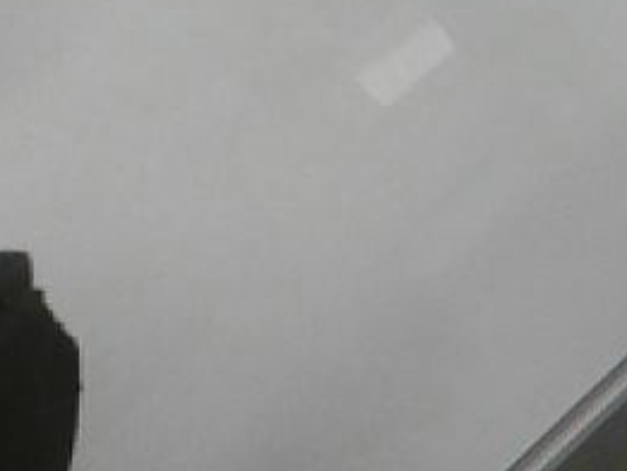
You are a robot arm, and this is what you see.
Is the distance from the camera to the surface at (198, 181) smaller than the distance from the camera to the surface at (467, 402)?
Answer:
yep
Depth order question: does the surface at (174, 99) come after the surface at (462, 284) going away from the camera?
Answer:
nope
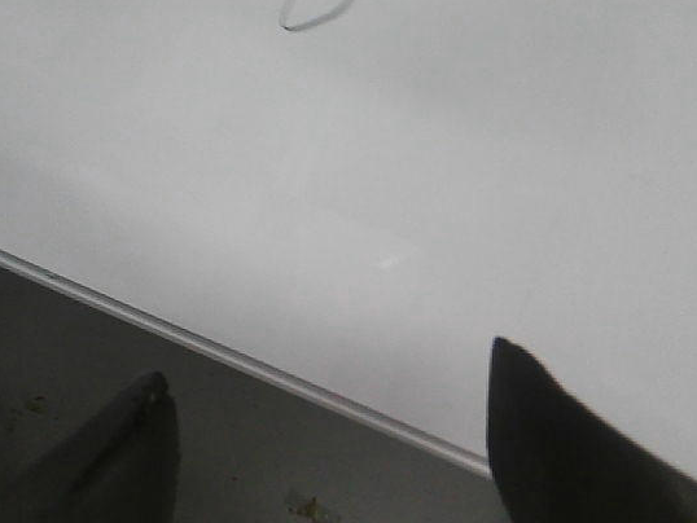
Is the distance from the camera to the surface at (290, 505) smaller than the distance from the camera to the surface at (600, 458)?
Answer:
nope
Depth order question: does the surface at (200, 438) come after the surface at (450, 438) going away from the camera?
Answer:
yep
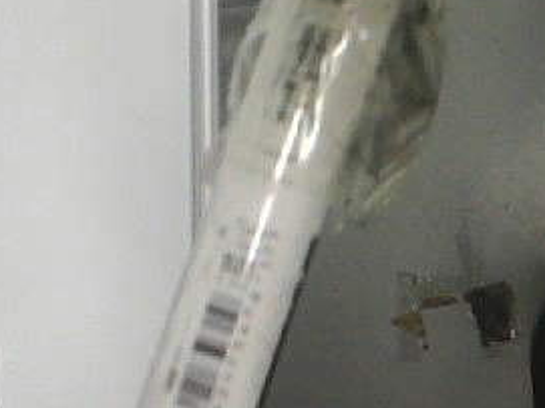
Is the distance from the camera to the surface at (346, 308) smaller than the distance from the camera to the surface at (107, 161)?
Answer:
nope
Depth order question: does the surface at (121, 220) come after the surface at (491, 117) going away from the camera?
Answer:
nope
